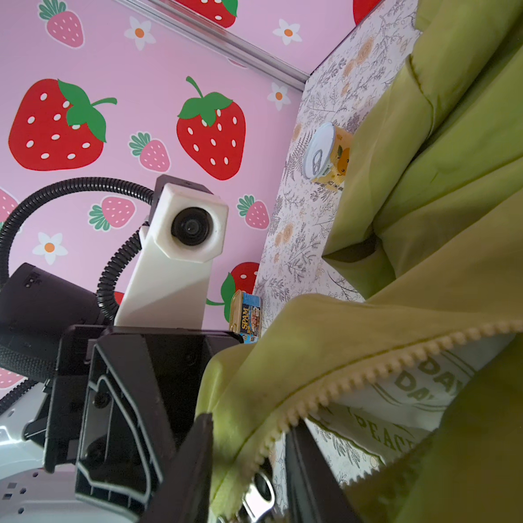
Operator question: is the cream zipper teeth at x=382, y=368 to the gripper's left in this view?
No.
